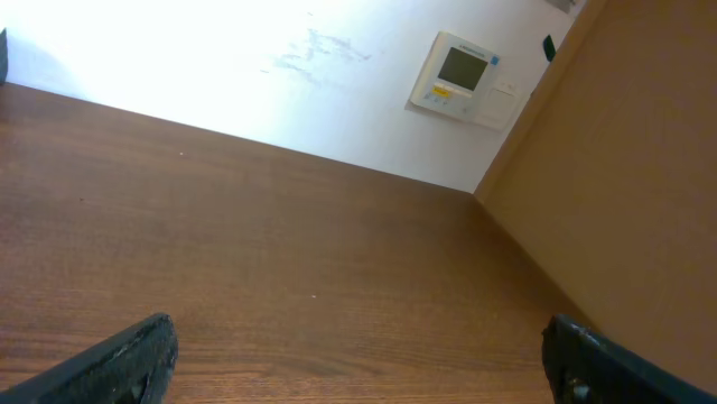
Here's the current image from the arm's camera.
depth of the point at [545, 282]
A rough figure will do. Reply in plain English.
From the lens, the point at [545, 282] is about 23 inches away.
whether the point at [512, 172] is farther from the viewer than the point at [663, 367]
Yes or no?
Yes
From where the camera stands, is the point at [307, 112] or the point at [394, 162] closer? Reply in plain English.
Between the point at [307, 112] and the point at [394, 162], the one more in the foreground is the point at [307, 112].
Please tell me the depth of the point at [587, 34] as seen from the camera. A rough figure will do. Reply in plain English.
Seen from the camera, the point at [587, 34] lies at a depth of 25 inches.
